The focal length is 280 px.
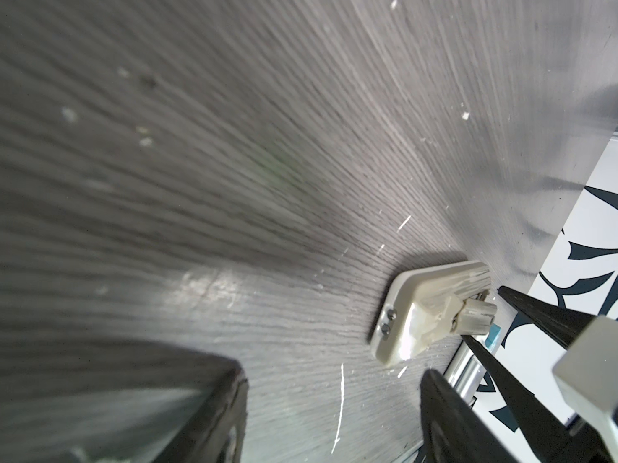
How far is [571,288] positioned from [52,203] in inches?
35.38

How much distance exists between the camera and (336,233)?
103 mm

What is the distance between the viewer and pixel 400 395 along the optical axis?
236mm

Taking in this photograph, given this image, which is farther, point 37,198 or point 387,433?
point 387,433

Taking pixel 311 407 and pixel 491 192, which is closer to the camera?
pixel 311 407

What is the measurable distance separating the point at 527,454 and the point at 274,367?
0.832 metres

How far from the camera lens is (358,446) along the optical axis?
0.701ft

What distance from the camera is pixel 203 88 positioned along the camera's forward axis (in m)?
0.059

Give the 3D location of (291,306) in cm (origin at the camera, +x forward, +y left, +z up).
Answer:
(10.3, 0.6, -2.5)

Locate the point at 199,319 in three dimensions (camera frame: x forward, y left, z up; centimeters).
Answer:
(8.0, 3.0, -2.3)

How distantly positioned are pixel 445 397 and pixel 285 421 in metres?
0.082

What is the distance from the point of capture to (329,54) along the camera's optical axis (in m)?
0.074

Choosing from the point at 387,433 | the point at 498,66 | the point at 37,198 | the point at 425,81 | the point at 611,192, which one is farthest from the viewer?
the point at 611,192

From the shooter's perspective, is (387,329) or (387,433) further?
(387,433)

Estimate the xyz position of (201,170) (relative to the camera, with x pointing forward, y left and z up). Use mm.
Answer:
(65, 24, 13)

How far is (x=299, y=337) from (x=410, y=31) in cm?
10.9

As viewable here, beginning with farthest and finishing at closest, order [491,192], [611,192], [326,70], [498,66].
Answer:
[611,192] > [491,192] > [498,66] > [326,70]

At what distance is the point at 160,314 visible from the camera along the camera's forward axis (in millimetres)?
73

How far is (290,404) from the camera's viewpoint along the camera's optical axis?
12.8 cm

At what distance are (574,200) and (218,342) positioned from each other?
2.537 ft

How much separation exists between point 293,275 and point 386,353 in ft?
0.250

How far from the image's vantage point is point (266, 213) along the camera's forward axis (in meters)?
0.081

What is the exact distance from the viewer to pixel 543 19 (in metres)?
0.145
